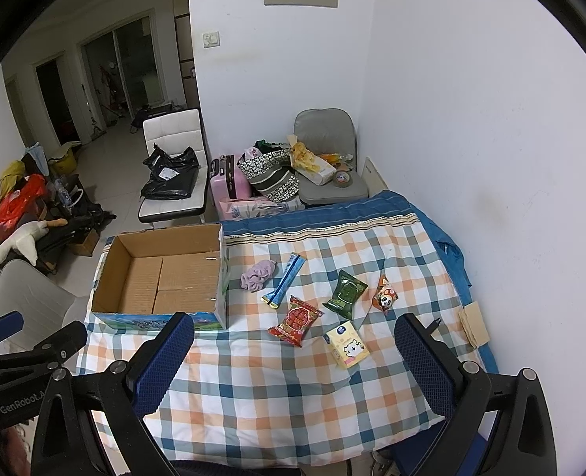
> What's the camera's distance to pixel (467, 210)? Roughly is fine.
About 0.61 metres
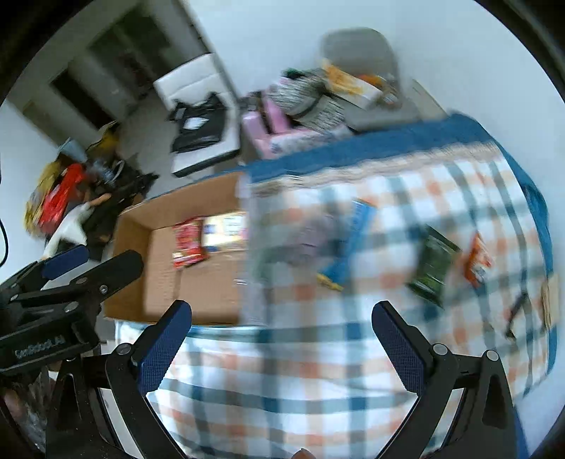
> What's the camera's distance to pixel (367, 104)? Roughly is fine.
About 0.85 metres
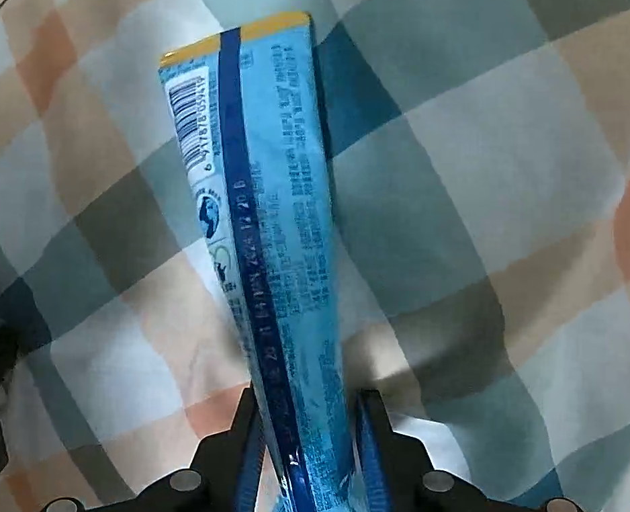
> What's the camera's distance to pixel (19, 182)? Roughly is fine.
About 0.10 metres
